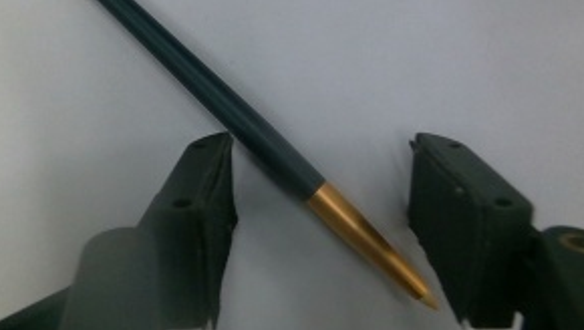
Please compute the straight-line distance between the dark blue paintbrush at (192,81) and the gold ferrule at (369,240).

2.2 inches

How far away does the gold ferrule at (369,240) sit from the point where this was shot?

4.1 inches

From this vantage point, how far off is the dark blue paintbrush at (192,81)?

4.1 inches

